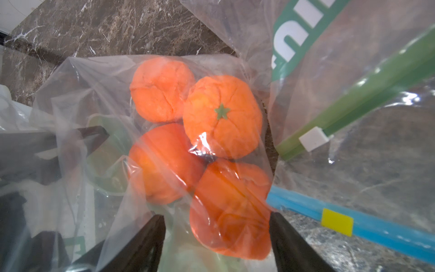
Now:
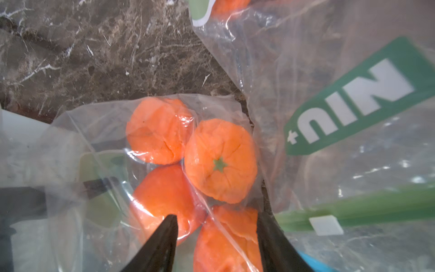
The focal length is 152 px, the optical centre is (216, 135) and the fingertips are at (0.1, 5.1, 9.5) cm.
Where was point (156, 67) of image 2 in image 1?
[151, 52]
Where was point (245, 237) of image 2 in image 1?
[246, 178]
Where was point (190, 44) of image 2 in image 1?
[180, 23]
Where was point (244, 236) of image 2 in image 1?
[244, 177]
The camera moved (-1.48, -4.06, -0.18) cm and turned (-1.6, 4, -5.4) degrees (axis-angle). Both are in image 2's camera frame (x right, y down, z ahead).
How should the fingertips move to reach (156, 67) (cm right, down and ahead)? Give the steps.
In image 1: (151, 52)
Lens distortion: small
Corrected for the turn = (151, 52) rotated by (1.6, -4, 5.4) degrees = (146, 37)
Disparity in y = 37 - 67 = -30 px
Pixels from centre = 37 - 135 = -98 px
Depth = (focal length * move down - pixels from centre * move ahead) / disparity = (152 * (-4.06) - (-98) * (-0.18)) / (-30) = (-617.12 - 17.64) / (-30) = -634.76 / (-30) = 21.2 cm
Right of the camera: about -8.4 cm
Down from the camera: about -8.8 cm
From the fingertips = (right, down, depth) - fingertips = (-8.4, -8.8, 21.2) - (0.1, 5.1, 9.5) = (-8.5, -13.9, 11.7) cm
Between the fingers? no
